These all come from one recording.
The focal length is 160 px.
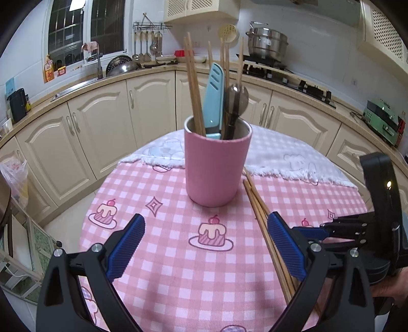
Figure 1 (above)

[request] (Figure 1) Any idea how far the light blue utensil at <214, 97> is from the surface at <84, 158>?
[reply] roughly 109.7 cm
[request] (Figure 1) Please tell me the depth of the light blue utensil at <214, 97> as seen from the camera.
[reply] roughly 19.1 cm
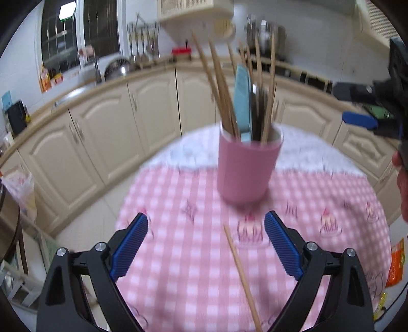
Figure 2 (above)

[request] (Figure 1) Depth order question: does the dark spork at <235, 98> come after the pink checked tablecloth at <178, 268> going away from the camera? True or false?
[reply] true
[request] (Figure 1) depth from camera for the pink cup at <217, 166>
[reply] roughly 16.9 cm
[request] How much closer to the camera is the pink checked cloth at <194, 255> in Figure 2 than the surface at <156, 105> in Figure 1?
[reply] 96.3 cm
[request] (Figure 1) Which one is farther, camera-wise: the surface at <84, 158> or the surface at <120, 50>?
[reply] the surface at <120, 50>
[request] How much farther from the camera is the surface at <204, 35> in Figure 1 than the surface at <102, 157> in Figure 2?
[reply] 30.6 cm
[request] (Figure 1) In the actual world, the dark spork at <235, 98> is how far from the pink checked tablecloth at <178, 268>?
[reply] roughly 21.9 cm
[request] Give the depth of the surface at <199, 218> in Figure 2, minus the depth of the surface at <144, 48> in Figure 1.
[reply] -97.4 cm
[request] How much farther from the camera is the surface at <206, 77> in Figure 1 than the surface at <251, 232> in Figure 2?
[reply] 74.5 cm
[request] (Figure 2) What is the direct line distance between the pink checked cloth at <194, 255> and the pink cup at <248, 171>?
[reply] roughly 12.2 cm
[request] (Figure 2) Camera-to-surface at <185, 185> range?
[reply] roughly 25.8 cm
